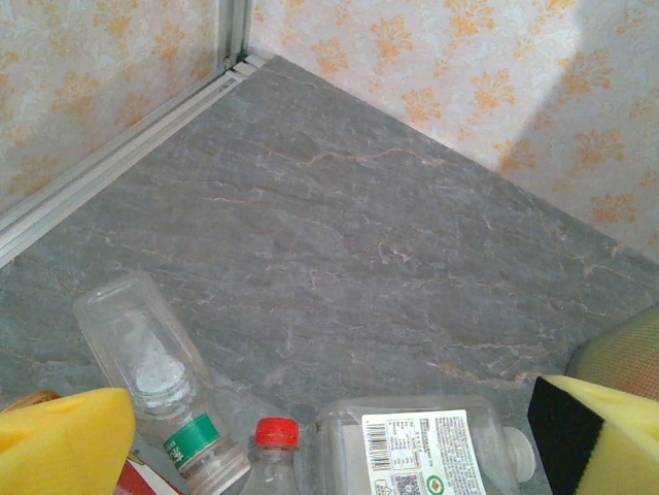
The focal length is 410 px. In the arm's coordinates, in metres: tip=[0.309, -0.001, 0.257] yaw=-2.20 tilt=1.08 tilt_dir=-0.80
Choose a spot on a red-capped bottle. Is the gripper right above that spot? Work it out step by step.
Red-capped bottle: at (273, 474)
Going straight down, the gripper lands at: (239, 481)
Offset right in the picture: about 0.022 m
Offset up in the picture: about 0.005 m
Picture right, in the arm's axes = (cos(yaw), sin(yaw)) = (cos(-2.20), sin(-2.20)) = (-0.589, -0.808)
Picture up, in the arm's axes = (-sin(yaw), cos(yaw)) = (0.808, -0.589)
Move = offset right * picture right + offset up * picture up = 0.022 * (-0.589, -0.808) + 0.005 * (0.808, -0.589) = (-0.009, -0.021) m
New position = tip + move = (0.309, -0.001) + (-0.009, -0.021) = (0.300, -0.022) m
Length of the move = sqrt((-0.009)^2 + (-0.021)^2) = 0.023 m
Lined up (within 0.02 m)? 0.023 >= 0.02, so no
